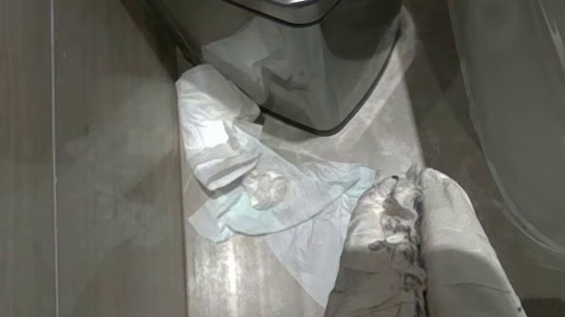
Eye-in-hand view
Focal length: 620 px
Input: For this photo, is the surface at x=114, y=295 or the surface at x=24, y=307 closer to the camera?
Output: surface at x=24, y=307
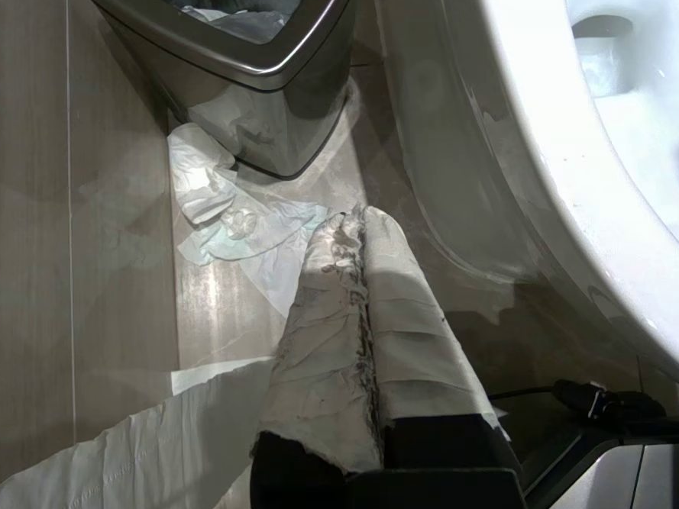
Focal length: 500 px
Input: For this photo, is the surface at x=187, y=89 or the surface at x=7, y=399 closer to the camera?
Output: surface at x=7, y=399
